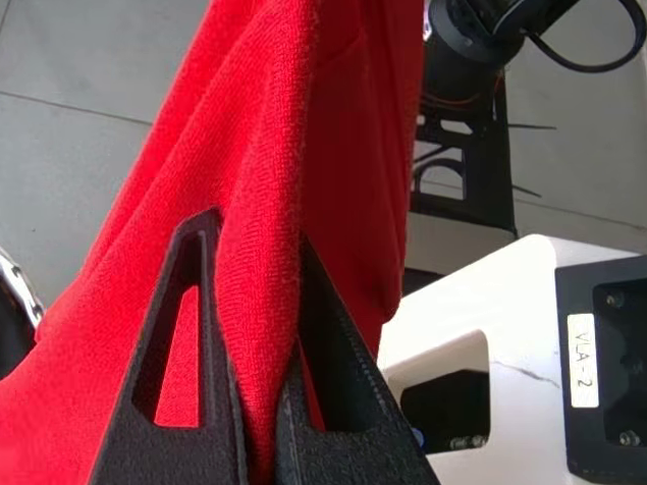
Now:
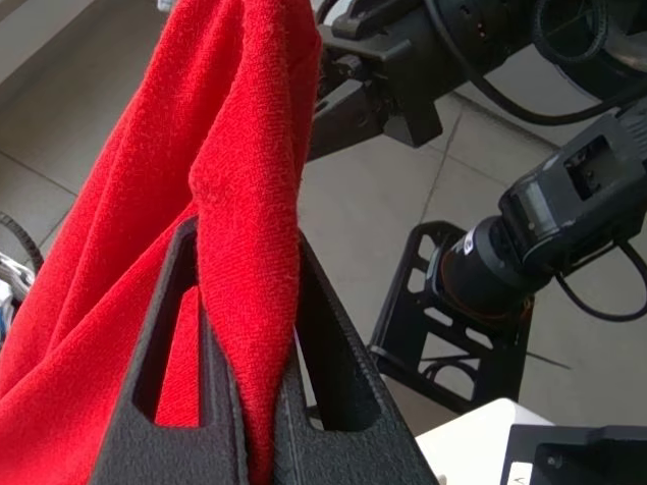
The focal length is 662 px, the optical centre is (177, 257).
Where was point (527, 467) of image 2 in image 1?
[587, 318]
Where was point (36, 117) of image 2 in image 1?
out of view
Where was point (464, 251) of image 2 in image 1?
[421, 36]
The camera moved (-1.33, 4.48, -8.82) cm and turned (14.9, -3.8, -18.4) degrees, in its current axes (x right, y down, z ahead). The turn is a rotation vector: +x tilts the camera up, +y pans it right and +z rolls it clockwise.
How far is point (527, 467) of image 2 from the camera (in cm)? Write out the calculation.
Match in image 1: (587, 318)
Lens distortion: small
Corrected for the turn = (587, 318) rotated by (-14.9, 3.8, 18.4) degrees = (615, 661)
Shift in y = 661 − 467 = 194 px
Pixels from centre = 661 − 257 = 404 px
Depth = (focal length × move down − pixels from centre × move ahead) ÷ shift = (662 × 4.48 − 404 × (-8.82)) ÷ 194 = (2965.76 − (-3563.28)) ÷ 194 = 6529.04 ÷ 194 = 33.7 cm
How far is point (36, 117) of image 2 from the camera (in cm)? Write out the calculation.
Match in image 1: out of view, so can't triangulate
Depth by eye ≈ 132.4 cm
